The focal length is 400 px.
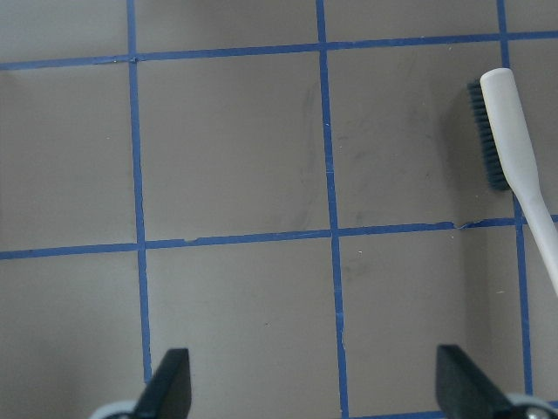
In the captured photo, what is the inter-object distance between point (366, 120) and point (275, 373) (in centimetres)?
34.2

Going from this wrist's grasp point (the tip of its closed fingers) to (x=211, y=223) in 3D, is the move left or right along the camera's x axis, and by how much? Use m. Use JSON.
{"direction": "left", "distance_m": 0.103}

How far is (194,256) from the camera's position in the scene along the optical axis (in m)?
0.510

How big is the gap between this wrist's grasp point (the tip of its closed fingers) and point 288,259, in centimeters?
35.2

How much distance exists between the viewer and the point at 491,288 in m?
0.516

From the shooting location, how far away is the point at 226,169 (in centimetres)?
51.3

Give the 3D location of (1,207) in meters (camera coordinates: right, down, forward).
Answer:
(-0.357, 0.001, 0.506)

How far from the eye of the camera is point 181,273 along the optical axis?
509mm

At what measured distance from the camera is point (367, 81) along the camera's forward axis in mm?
517

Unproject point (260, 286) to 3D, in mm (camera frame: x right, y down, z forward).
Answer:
(-30, 101, 510)

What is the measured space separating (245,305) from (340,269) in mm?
129

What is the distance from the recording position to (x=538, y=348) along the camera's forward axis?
1.689 feet

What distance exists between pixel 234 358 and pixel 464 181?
1.214 feet

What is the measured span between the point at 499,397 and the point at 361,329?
41.5 centimetres

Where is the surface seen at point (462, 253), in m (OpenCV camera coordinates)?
(0.228, 0.060, 0.516)

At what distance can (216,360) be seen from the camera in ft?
1.666

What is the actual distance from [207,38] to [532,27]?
422mm

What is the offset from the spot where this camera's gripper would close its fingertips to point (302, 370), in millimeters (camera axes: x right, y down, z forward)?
(12, 147, 350)

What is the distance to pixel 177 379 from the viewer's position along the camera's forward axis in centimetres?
12.8

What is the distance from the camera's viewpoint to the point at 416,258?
1.689ft

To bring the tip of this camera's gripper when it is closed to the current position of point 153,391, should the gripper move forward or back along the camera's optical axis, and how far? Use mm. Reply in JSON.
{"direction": "back", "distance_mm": 45}

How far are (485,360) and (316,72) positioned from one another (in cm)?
42.7
